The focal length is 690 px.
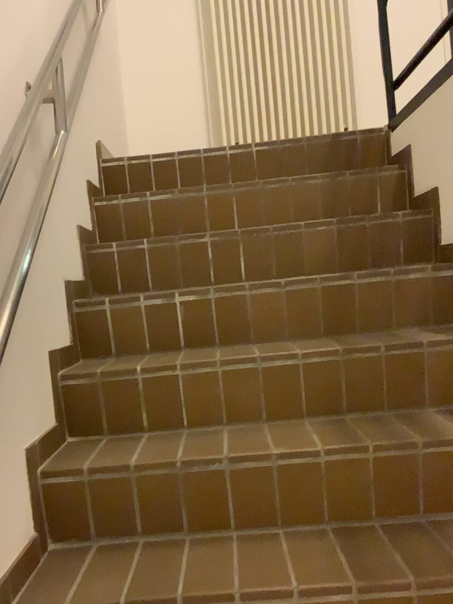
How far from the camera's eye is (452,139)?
2.08 m

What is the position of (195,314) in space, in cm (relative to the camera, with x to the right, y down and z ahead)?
(-9, 4, 209)

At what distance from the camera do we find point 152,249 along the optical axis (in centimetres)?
237

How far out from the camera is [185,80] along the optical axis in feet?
13.4

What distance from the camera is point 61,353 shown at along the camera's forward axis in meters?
1.87

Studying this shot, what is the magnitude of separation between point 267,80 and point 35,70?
2.22 metres

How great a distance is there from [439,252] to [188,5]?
2.57 metres

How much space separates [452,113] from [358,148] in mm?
833

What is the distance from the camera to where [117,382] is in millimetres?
1814

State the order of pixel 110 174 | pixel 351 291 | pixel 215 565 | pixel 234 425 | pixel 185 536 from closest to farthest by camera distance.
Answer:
pixel 215 565 < pixel 185 536 < pixel 234 425 < pixel 351 291 < pixel 110 174

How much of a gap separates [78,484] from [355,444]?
0.62 m

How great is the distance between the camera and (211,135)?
4.05m

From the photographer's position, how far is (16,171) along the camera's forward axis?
1.62 metres

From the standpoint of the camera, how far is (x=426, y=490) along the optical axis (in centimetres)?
152

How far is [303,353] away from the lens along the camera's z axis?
5.95ft

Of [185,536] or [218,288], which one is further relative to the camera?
[218,288]

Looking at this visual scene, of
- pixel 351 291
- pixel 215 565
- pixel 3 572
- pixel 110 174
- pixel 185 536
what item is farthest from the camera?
pixel 110 174

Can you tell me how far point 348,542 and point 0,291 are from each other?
0.86m

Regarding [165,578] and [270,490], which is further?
[270,490]

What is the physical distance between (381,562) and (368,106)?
3142 mm

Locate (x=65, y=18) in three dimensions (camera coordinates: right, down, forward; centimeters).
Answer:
(-56, -98, 244)

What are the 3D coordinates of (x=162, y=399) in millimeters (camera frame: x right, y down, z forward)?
(-167, 256, 1806)

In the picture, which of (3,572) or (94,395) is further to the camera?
(94,395)
